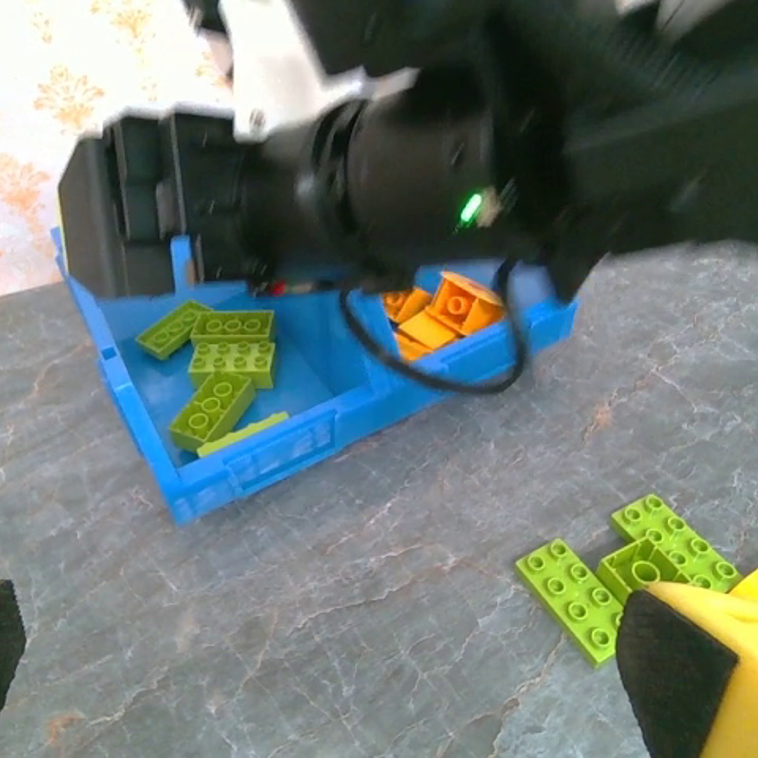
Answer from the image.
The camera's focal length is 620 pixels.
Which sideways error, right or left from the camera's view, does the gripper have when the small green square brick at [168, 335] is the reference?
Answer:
right
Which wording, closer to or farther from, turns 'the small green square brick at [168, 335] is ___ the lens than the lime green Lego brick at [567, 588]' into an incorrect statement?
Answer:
closer to
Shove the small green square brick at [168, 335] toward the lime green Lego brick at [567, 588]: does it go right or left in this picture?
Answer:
right
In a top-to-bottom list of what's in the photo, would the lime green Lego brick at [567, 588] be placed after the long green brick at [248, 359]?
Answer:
yes
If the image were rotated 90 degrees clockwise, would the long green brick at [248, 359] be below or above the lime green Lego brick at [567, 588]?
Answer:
above
